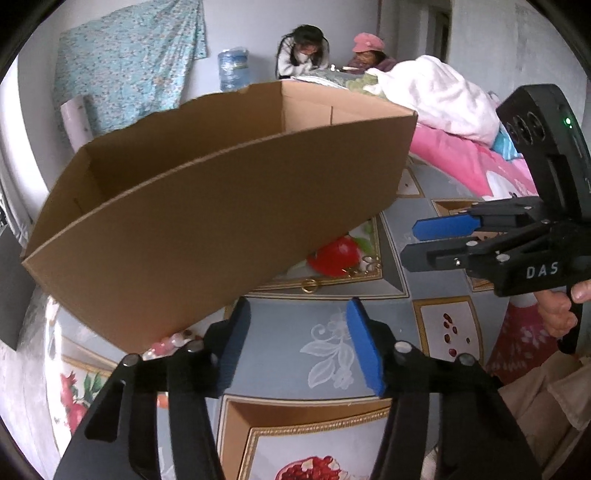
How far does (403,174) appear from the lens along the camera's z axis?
276mm

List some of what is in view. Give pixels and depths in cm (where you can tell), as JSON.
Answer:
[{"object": "gold ring", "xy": [309, 286]}, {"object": "brown cardboard box", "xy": [207, 222], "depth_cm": 10.1}, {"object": "water bottle", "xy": [233, 70]}, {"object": "small gold ornament", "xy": [366, 264], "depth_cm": 18.4}, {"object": "pink bead bracelet", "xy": [166, 345]}]

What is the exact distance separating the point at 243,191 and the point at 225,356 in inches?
2.84

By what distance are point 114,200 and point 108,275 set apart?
0.129 feet

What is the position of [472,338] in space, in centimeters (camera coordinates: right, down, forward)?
(14.2, 7.2, 13.1)

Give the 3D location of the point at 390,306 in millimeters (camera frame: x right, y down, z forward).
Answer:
(71, 43, 157)

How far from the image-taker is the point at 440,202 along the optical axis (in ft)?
0.782

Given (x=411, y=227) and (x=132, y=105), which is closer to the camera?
(x=411, y=227)

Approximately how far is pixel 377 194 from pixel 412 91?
1.498 feet

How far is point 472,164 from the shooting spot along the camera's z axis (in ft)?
0.917

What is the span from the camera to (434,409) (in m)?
0.101

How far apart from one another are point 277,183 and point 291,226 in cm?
3.8

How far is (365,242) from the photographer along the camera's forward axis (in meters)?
0.202

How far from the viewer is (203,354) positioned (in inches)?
2.73

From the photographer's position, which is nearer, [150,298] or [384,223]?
[150,298]

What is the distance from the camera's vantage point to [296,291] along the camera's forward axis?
0.549ft

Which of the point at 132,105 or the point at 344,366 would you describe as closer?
the point at 344,366

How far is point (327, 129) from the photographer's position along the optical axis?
106 mm
